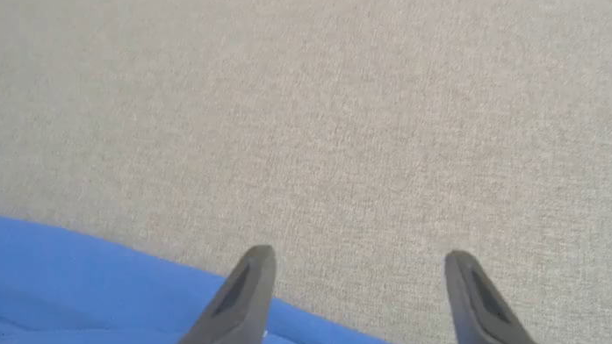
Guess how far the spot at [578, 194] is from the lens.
I'd estimate 23.7 cm.
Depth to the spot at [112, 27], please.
Estimated at 41.5 cm.
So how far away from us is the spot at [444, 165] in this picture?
About 26.5 cm from the camera.
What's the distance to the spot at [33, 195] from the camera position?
It's 32.2 cm away.
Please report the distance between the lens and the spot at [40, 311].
26.4 cm.
